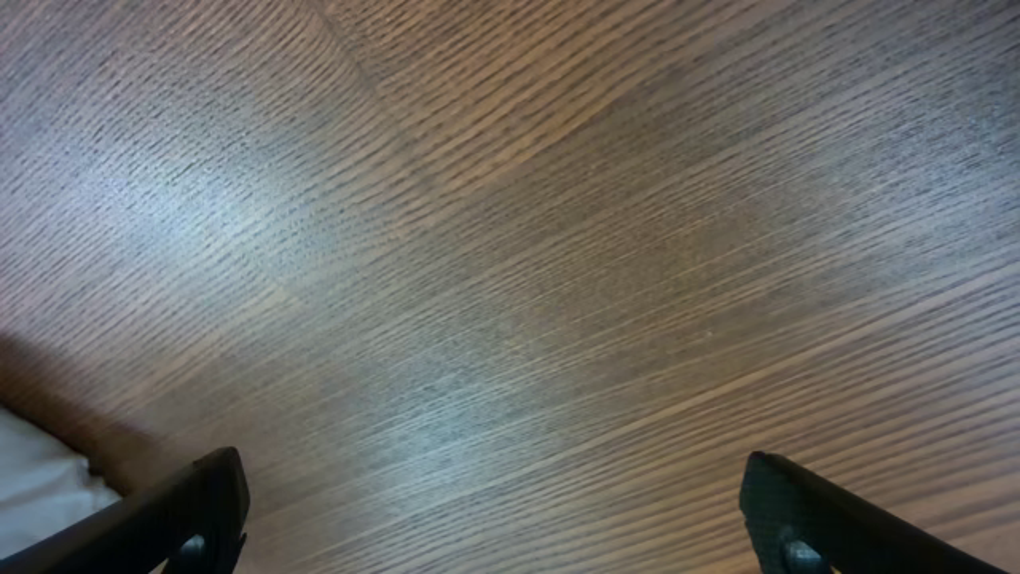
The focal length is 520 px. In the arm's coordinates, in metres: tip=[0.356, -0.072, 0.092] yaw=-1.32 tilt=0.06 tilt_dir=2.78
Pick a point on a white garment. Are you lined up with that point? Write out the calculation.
White garment: at (51, 493)
Where the gripper would land: (516, 252)
Error right in the image ≈ -0.218 m
Error up in the image ≈ -0.125 m
Image right, in the arm's axes = (cos(yaw), sin(yaw)) = (cos(-1.32), sin(-1.32)) = (0.248, -0.969)
Image up, in the arm's axes = (-sin(yaw), cos(yaw)) = (0.969, 0.248)
Move = error right × image right + error up × image up = -0.218 × (0.248, -0.969) + (-0.125) × (0.969, 0.248) = (-0.175, 0.180) m
Target = tip + move = (0.356, -0.072) + (-0.175, 0.180) = (0.181, 0.108) m
Length of the move = √((-0.175)² + 0.180²) = 0.251 m
Lined up (within 0.02 m)? 0.251 ≥ 0.02, so no
